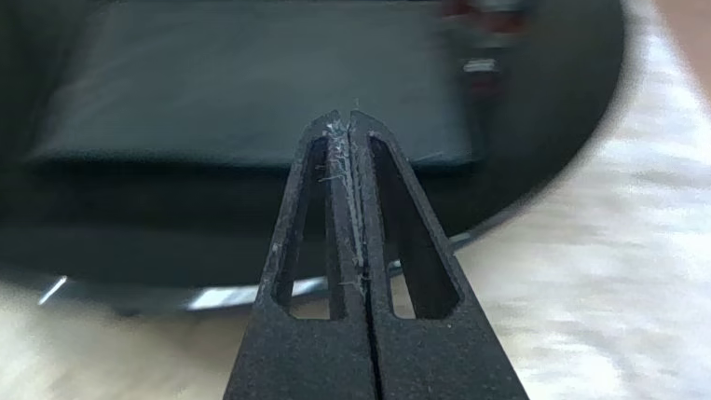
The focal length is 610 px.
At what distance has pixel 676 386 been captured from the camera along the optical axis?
0.755 meters

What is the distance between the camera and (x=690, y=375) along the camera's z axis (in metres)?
0.764

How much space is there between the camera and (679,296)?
82.3cm

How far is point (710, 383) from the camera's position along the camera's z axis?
0.761 meters

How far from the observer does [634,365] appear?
767 mm

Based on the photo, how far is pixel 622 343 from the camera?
783mm
